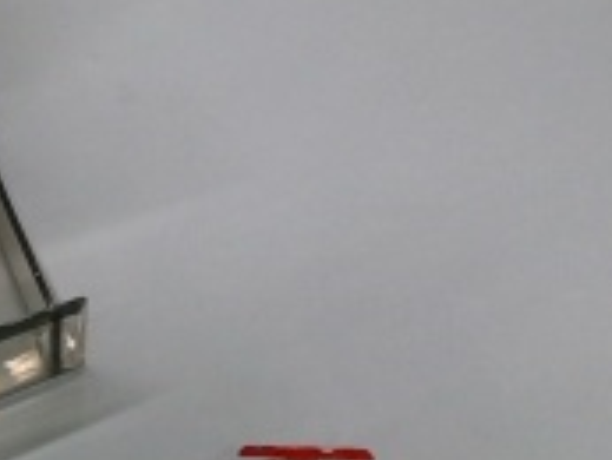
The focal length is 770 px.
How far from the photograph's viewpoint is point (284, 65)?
0.825 ft

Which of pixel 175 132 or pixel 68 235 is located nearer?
pixel 68 235

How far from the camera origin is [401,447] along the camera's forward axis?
0.591 feet

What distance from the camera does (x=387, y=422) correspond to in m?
0.183

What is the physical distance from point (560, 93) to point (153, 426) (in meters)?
0.186

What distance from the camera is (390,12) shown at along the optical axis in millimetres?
283

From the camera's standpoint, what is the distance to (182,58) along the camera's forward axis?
243 millimetres

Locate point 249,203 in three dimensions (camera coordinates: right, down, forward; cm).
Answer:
(-1.6, -0.8, 21.3)

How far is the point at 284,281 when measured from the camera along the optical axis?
200 millimetres

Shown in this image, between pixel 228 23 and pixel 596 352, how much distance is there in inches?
6.05

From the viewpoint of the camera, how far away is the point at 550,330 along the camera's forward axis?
209 mm

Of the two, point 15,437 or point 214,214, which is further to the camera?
point 214,214

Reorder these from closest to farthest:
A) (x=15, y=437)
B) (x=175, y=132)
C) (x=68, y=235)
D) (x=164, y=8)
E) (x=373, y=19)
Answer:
(x=15, y=437)
(x=68, y=235)
(x=175, y=132)
(x=164, y=8)
(x=373, y=19)

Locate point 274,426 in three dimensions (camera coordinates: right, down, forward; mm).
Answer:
(-8, 44, 176)

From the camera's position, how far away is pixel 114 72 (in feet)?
0.762

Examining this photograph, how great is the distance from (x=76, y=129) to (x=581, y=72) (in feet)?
0.605

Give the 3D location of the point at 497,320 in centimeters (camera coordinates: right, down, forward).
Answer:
(5.0, 2.3, 20.8)

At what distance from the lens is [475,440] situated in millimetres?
185

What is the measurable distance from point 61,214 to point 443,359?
10.4cm

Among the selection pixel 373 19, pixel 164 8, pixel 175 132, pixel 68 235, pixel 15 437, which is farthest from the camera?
pixel 373 19

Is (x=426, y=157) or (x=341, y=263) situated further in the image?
(x=426, y=157)

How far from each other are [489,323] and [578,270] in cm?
3.7

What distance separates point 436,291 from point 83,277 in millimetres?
92
